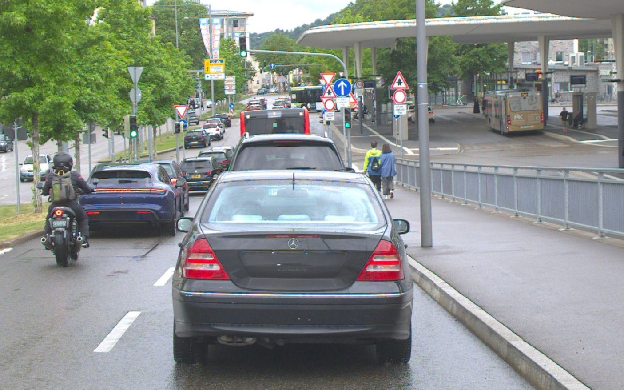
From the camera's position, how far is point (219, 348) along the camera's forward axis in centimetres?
1023

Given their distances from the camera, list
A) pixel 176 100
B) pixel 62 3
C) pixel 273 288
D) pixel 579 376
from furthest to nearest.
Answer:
pixel 176 100 → pixel 62 3 → pixel 273 288 → pixel 579 376

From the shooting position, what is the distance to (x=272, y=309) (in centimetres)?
980

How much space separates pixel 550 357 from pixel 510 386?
0.53 meters

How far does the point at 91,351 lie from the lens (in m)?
11.6

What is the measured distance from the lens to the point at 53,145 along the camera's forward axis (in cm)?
3802

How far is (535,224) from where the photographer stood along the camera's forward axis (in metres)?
26.3

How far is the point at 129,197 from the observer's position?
27632 mm

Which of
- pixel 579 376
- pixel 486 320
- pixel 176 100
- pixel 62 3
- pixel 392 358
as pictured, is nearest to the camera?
pixel 579 376

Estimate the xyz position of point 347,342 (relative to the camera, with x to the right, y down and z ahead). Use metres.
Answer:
(0.23, 0.94, 9.86)

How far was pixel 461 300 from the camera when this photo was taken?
14529 millimetres

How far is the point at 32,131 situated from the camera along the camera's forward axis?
1561 inches

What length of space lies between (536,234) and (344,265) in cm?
1438

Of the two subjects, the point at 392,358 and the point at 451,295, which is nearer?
the point at 392,358

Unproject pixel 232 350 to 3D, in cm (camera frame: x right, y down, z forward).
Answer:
(-52, 102, 1007)

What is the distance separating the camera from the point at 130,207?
91.0ft

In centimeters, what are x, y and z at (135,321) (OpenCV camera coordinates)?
(-162, 115, 1395)

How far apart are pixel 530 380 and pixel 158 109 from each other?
2203 inches

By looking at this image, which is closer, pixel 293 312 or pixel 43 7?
pixel 293 312

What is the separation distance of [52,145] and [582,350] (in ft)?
94.6

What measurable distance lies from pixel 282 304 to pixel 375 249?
0.70 metres

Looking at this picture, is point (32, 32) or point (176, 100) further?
point (176, 100)

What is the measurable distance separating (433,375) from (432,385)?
446 millimetres
